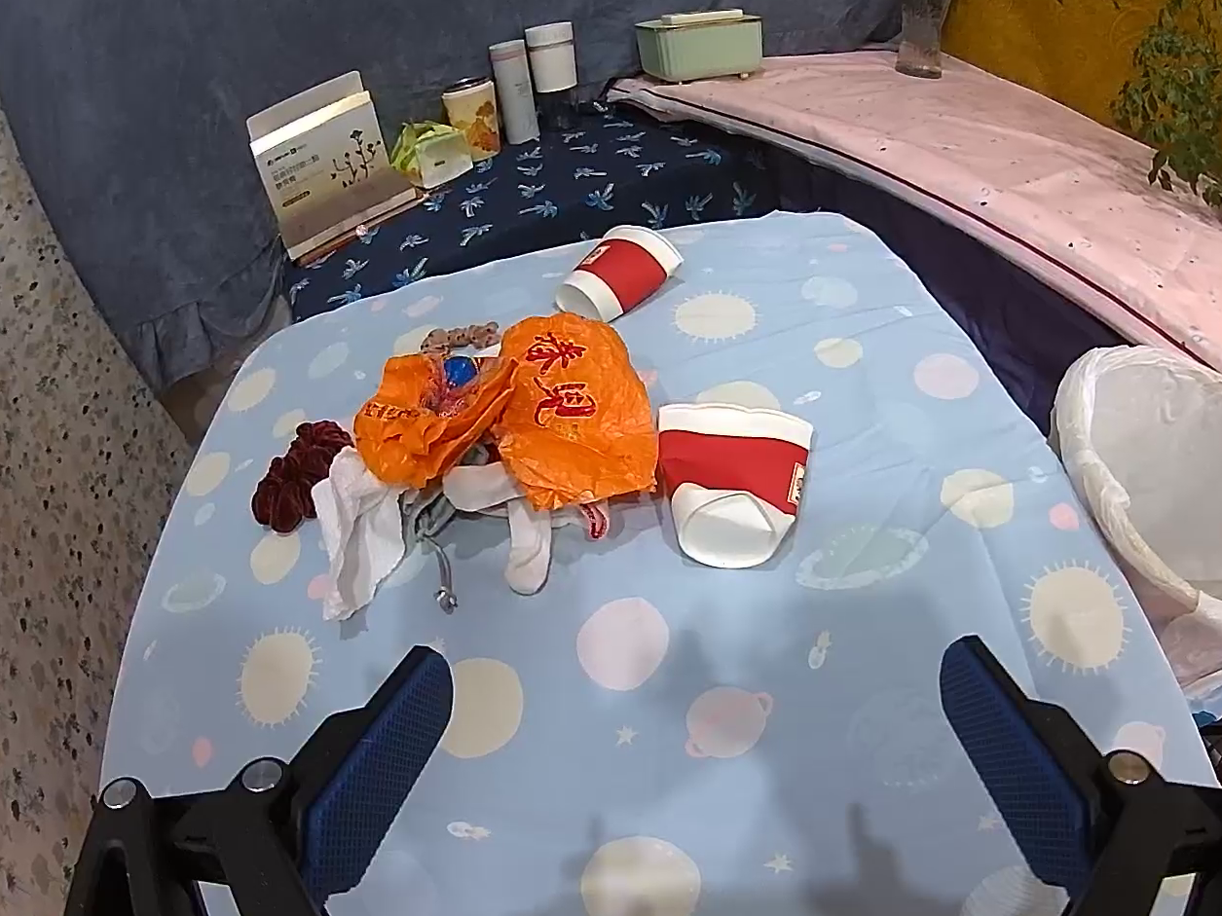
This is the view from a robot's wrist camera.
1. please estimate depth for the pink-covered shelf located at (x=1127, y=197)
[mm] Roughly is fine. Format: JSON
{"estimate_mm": 557}
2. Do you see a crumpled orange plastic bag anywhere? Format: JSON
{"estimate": true}
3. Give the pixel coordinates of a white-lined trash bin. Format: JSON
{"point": [1195, 500]}
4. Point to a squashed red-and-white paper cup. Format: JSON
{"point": [734, 484]}
